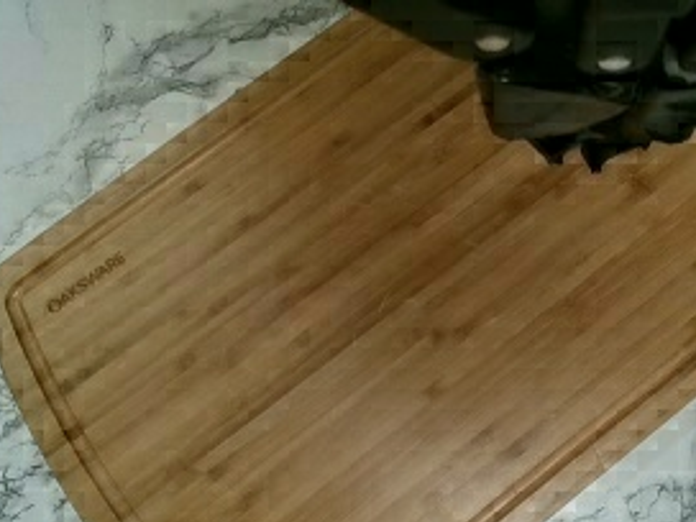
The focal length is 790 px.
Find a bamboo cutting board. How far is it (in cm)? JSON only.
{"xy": [392, 333], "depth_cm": 42.6}
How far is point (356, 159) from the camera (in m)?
0.449
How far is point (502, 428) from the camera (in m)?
0.414
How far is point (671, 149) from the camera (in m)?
0.443
